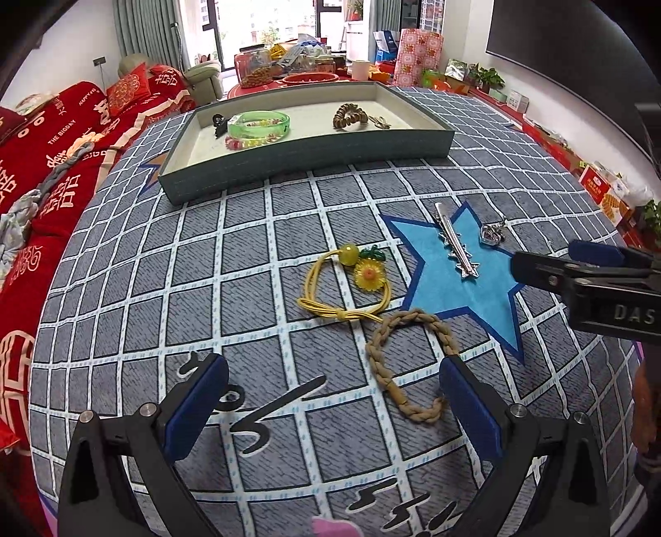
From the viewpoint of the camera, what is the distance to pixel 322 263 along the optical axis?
158mm

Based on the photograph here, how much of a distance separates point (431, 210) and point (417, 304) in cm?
8.8

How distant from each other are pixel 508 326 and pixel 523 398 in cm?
4.7

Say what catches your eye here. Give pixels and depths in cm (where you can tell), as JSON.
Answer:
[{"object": "yellow sunflower hair tie", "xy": [351, 285]}, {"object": "green-walled tray", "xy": [310, 155], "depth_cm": 19.9}, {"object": "purple heart pendant", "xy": [492, 233], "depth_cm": 17.1}, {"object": "red sofa", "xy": [50, 157]}, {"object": "green bangle", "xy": [259, 124]}, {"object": "brown coil tie", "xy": [350, 115]}]

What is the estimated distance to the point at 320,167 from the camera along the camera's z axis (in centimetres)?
21.6

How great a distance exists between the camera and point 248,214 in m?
0.184

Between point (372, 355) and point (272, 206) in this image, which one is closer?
point (372, 355)

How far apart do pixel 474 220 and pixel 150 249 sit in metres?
0.268

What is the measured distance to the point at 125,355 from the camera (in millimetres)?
121

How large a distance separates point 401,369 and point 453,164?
0.223 metres

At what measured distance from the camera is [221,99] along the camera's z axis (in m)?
2.025

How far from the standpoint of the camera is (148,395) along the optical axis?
10.9 centimetres

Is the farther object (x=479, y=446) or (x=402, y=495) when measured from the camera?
(x=402, y=495)

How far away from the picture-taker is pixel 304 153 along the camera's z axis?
19.6 centimetres

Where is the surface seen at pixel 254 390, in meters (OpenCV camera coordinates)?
(-0.040, 0.054, 0.116)

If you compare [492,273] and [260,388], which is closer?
[260,388]

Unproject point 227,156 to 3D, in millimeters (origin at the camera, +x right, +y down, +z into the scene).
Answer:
(-86, -102, 175)

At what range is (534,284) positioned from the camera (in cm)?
11.1
